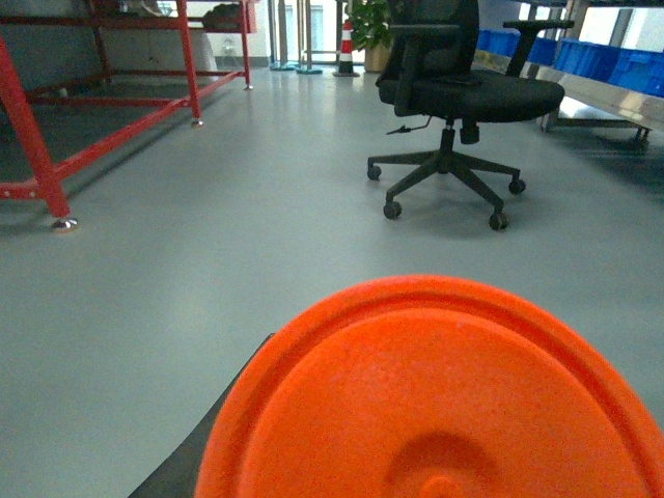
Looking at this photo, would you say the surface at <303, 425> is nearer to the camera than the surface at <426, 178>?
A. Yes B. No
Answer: A.
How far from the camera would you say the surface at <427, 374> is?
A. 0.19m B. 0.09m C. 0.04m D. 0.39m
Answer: B.
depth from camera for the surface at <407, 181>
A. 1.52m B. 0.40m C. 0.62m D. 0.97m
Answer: A.
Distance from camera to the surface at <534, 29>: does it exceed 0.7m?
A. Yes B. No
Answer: A.
